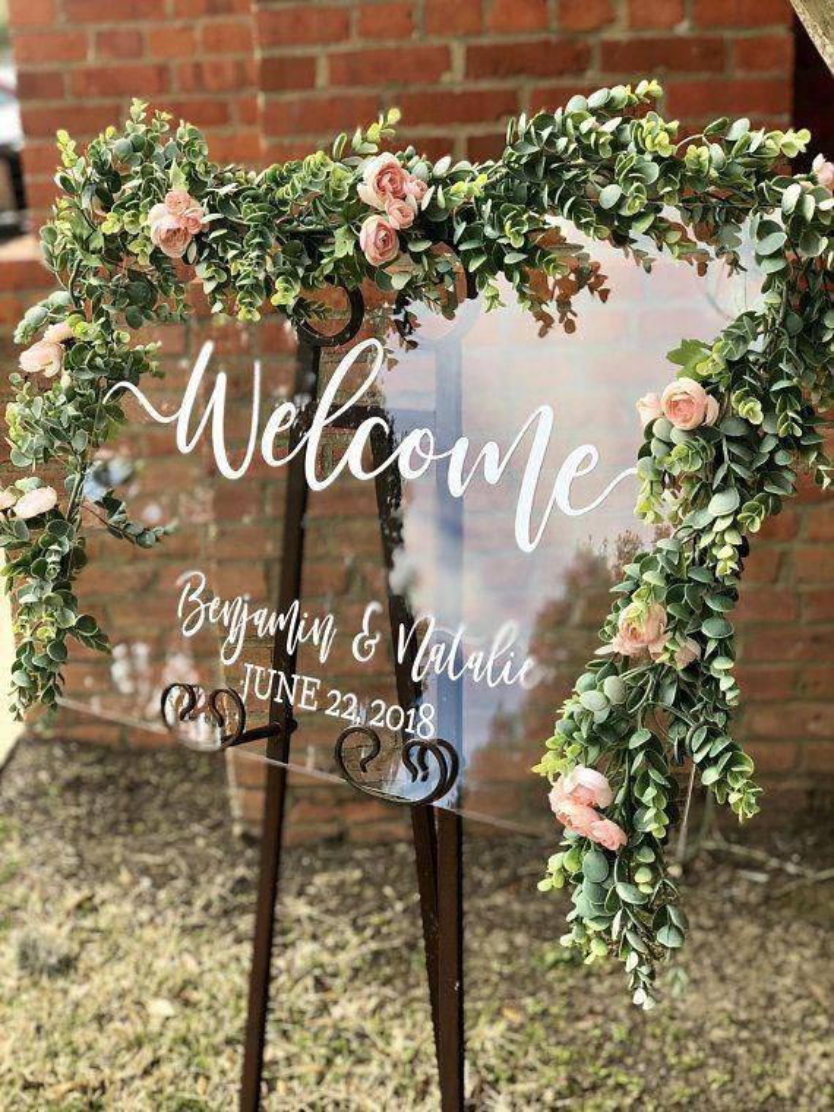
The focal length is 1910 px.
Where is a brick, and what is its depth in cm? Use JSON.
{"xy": [729, 97], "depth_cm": 259.8}
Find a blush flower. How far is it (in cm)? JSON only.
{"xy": [176, 223], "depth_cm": 196.1}
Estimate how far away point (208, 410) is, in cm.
210.4
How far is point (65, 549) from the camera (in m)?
2.060
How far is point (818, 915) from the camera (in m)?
2.879
